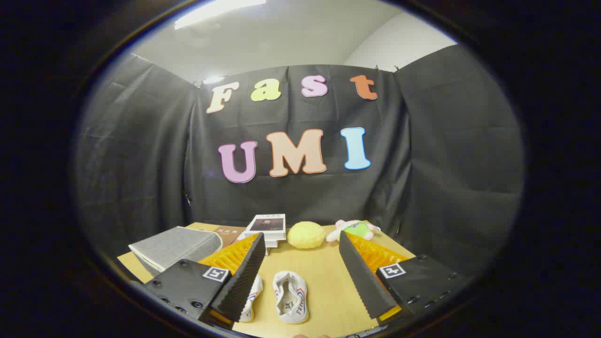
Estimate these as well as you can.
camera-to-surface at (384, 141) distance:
1020 mm.
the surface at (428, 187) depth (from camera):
848 mm.
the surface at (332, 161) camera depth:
1079 mm.
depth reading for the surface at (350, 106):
1054 mm.
